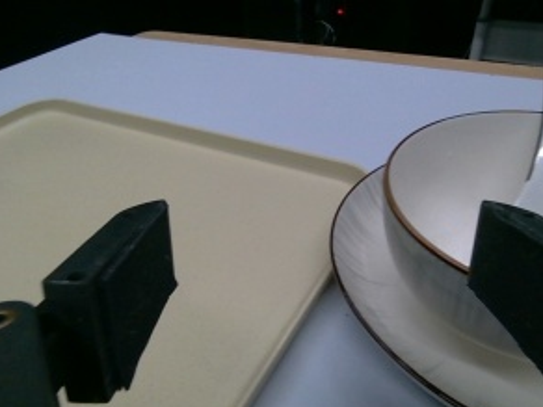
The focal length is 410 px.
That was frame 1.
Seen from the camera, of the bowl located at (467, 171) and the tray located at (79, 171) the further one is the tray.
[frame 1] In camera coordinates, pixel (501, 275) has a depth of 8.6 centimeters.
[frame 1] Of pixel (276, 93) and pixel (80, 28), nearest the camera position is pixel (276, 93).
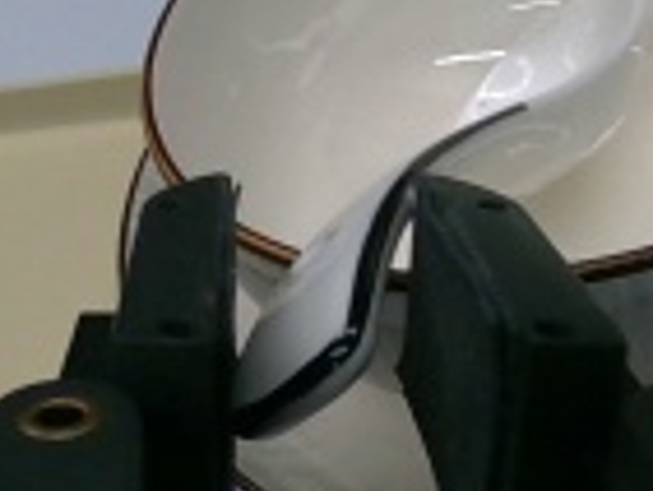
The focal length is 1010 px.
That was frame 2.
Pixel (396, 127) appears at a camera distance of 19.1 centimeters.
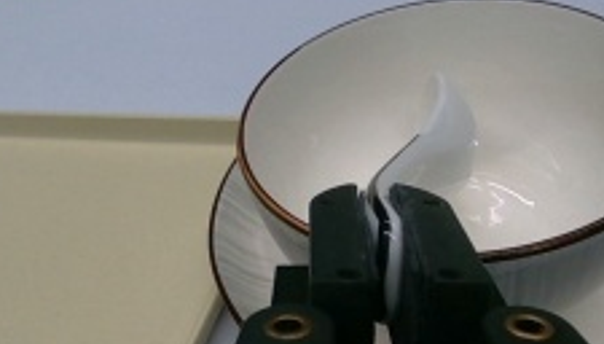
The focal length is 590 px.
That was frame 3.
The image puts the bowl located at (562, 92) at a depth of 18.3 centimeters.
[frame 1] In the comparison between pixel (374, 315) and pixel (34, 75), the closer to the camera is pixel (374, 315).
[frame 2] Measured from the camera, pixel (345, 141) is 18.5 centimeters away.
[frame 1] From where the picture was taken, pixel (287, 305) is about 19.9 centimeters away.
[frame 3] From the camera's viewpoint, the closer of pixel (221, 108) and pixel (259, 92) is pixel (259, 92).
